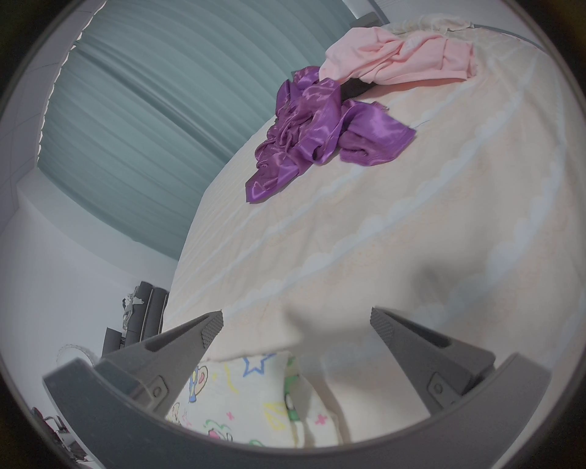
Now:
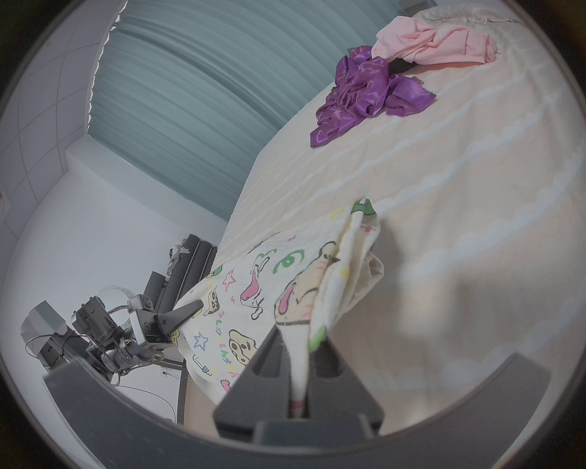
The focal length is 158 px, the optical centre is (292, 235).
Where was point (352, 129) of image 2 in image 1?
[295, 181]
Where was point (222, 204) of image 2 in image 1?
[173, 244]
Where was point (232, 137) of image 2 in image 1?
[177, 173]
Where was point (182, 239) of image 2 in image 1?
[134, 287]
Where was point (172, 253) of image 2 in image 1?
[125, 304]
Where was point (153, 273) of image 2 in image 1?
[108, 330]
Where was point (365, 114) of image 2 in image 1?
[311, 160]
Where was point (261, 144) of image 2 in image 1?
[209, 180]
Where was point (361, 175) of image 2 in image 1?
[308, 280]
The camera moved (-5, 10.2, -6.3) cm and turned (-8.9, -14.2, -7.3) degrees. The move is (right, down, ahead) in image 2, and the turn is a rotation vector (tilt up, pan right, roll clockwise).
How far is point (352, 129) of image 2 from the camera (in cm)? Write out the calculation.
In image 1: (295, 181)
Lens distortion: too large to triangulate
Estimated depth ~ 26.8 cm
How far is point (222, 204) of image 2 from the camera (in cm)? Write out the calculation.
In image 1: (173, 244)
Lens distortion: too large to triangulate
Estimated depth ~ 208.4 cm
